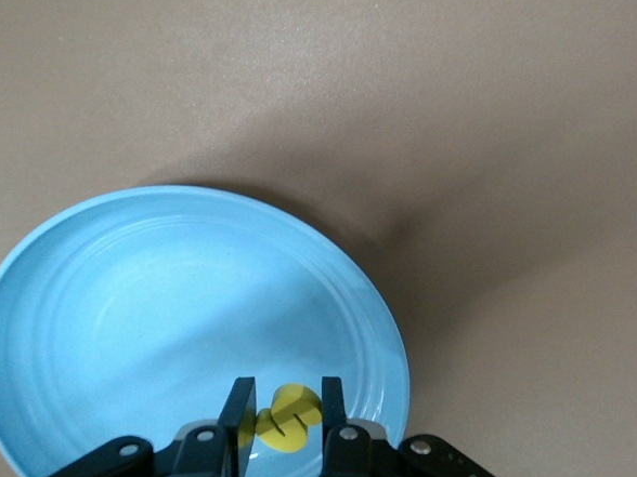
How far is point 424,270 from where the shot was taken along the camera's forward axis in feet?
0.655

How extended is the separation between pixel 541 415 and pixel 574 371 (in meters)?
0.030

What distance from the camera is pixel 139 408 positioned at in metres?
0.212

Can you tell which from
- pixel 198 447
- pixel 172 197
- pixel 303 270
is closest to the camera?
pixel 198 447

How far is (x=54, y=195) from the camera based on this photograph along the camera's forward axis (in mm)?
188

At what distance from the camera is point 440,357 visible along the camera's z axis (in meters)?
0.212

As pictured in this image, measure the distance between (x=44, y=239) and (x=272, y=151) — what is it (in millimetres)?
102

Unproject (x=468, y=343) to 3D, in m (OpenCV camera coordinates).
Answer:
(0.075, 0.053, 0.210)

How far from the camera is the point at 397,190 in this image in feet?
0.621

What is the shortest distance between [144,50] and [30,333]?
0.462 ft

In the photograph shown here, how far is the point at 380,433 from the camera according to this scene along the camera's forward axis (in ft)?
0.451

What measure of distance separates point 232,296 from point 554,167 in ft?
0.516

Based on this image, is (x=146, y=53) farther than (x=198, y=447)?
Yes

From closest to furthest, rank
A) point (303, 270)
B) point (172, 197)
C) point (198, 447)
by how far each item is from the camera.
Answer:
point (198, 447) → point (172, 197) → point (303, 270)

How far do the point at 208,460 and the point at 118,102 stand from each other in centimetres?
14.8

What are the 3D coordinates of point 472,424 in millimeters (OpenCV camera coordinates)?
(82, 100, 223)

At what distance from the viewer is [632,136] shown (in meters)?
0.184

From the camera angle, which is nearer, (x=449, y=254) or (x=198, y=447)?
(x=198, y=447)

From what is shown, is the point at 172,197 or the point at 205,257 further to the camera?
the point at 205,257

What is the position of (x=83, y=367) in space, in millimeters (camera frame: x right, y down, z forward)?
(-117, 65, 206)

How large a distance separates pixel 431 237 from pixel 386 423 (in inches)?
3.52

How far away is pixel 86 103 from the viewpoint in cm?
17.8

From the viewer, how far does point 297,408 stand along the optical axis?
14.3 cm
